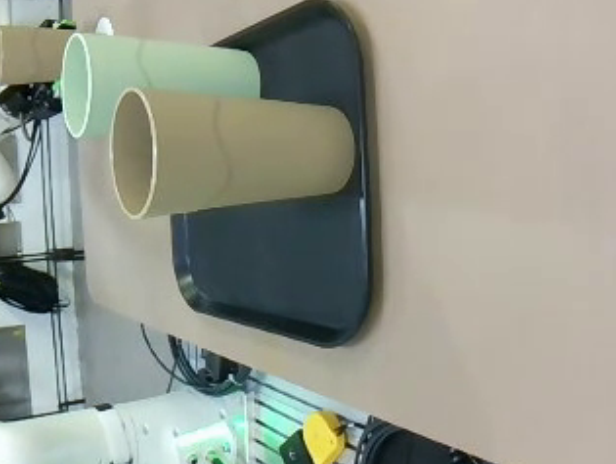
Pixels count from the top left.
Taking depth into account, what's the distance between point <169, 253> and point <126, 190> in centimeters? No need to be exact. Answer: 35
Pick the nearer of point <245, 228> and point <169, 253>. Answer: point <245, 228>
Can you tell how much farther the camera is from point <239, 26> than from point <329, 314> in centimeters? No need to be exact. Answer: 10
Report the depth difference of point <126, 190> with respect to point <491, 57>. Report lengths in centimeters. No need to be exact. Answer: 8
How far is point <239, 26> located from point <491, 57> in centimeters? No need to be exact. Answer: 31
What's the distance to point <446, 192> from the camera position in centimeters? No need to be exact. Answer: 44
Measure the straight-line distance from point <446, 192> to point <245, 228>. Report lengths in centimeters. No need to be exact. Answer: 26
